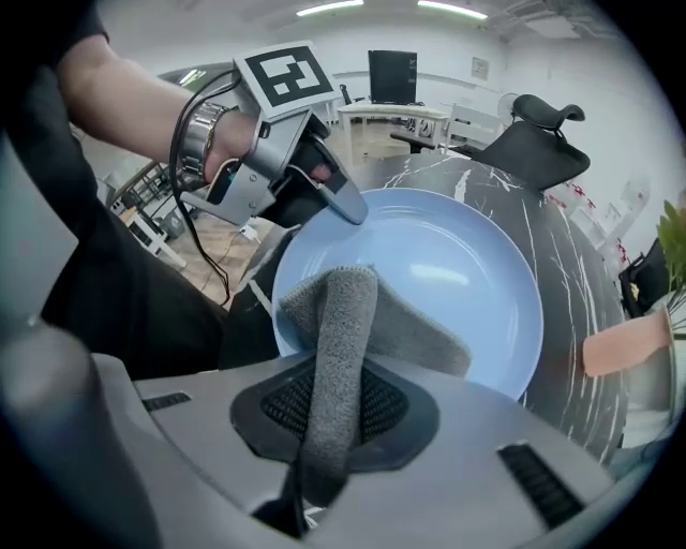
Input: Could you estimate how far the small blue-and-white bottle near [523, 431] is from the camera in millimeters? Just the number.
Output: no small blue-and-white bottle in this image
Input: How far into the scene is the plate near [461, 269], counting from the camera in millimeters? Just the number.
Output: 155
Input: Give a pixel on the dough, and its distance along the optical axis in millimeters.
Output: no dough in view
